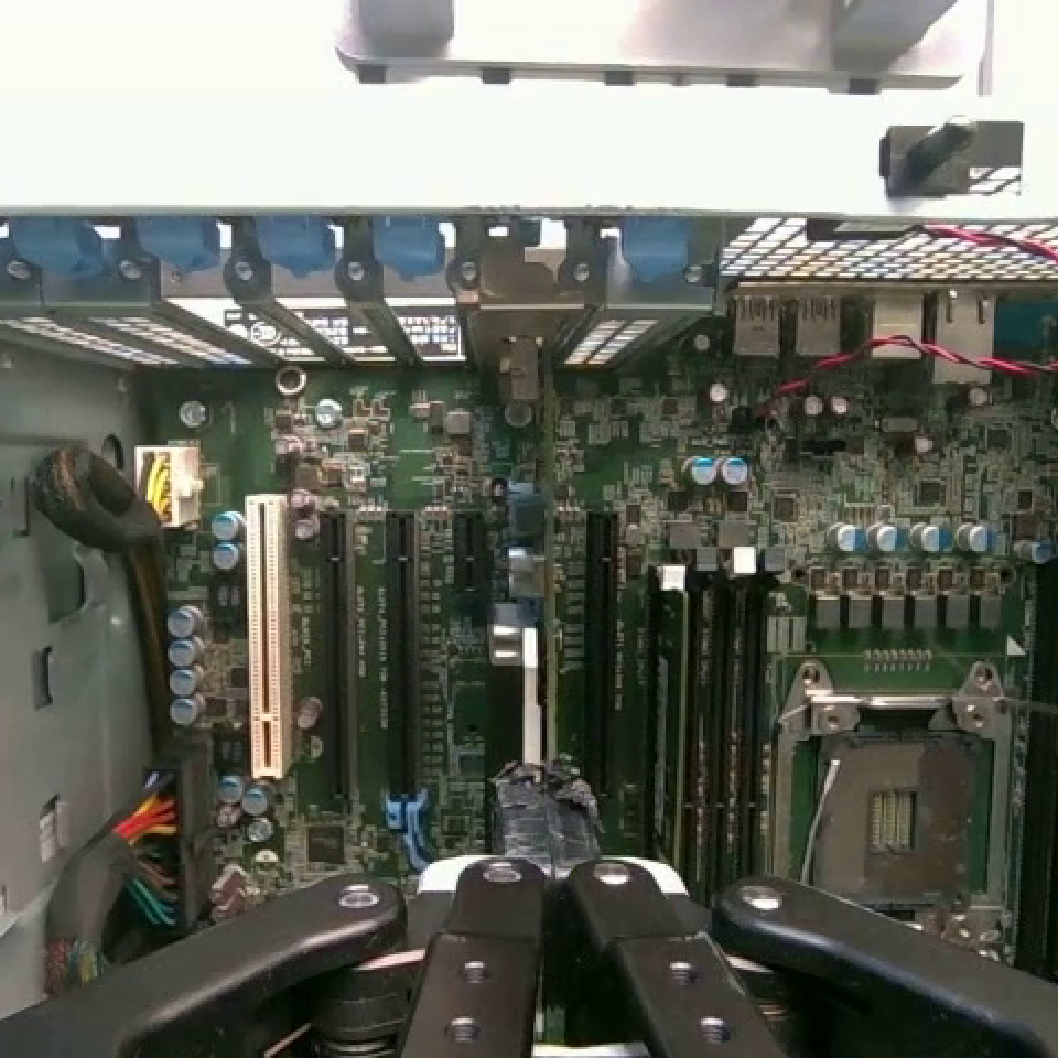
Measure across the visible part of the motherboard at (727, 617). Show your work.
Real span ≈ 27.5 cm
Edges: (171, 582), (1038, 637)
Apparent span = √((1038 − 171)² + (637 − 582)²) = 869 px
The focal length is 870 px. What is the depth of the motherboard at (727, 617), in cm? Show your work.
Distance from the camera = focal length × real span / apparent span = 870 × 27.5 / 869 = 27.5 cm
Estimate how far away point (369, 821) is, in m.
0.278
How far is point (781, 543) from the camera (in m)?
0.272
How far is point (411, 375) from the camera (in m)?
0.266
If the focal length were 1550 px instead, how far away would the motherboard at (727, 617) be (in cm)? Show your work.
Distance from the camera = focal length × real span / apparent span = 1550 × 27.5 / 869 = 49.1 cm
